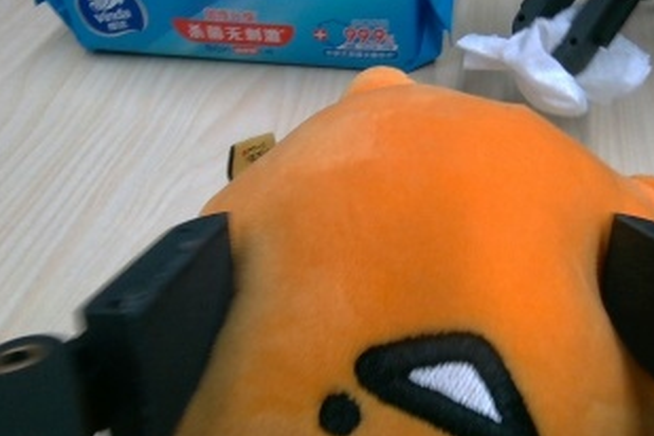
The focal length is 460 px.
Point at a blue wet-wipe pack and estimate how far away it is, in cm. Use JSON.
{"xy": [343, 11], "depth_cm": 22.2}
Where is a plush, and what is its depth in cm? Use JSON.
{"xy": [418, 343], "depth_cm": 7.6}
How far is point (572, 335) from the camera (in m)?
0.079
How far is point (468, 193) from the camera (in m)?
0.088
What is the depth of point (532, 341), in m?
0.077
